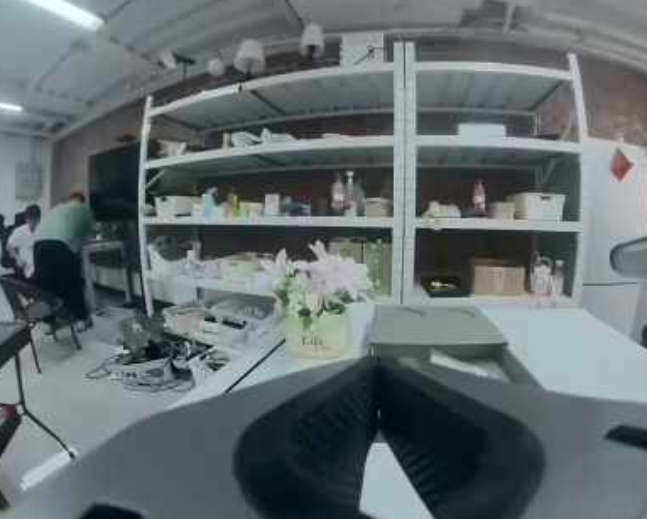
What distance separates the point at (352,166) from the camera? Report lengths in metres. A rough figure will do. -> 1.9 metres
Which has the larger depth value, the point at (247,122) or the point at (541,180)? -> the point at (247,122)
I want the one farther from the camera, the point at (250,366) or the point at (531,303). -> the point at (531,303)
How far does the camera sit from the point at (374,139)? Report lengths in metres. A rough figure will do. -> 1.2 metres
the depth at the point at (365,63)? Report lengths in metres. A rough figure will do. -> 1.2 metres
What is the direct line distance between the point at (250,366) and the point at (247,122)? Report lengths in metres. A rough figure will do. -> 2.2 metres
